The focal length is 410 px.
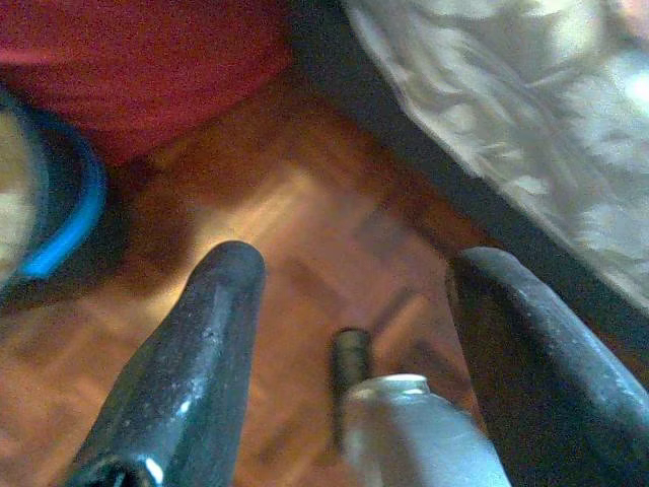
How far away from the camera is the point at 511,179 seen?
0.480 metres

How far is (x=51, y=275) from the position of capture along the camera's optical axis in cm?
41.9

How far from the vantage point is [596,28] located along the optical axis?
300mm

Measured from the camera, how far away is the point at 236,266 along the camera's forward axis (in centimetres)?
8.5

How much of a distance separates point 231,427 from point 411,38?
1.407 ft

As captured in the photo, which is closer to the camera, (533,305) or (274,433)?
(533,305)

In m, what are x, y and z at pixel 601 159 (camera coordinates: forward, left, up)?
(0.367, -0.251, 0.080)

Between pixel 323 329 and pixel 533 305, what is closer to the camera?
pixel 533 305

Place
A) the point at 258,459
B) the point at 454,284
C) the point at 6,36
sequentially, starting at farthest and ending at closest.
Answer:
the point at 258,459 > the point at 6,36 > the point at 454,284

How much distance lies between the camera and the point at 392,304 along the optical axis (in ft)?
2.228

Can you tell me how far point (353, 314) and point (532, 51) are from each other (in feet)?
1.483

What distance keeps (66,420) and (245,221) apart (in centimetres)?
40.7

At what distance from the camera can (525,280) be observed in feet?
0.257

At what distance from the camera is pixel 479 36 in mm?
356

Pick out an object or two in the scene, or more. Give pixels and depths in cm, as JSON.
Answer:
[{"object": "wooden floor", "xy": [303, 232], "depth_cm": 68.7}]

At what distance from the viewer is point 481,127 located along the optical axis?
1.476ft

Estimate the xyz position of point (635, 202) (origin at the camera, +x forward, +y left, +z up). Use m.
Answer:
(0.373, -0.286, 0.042)

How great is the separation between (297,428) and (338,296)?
216 millimetres
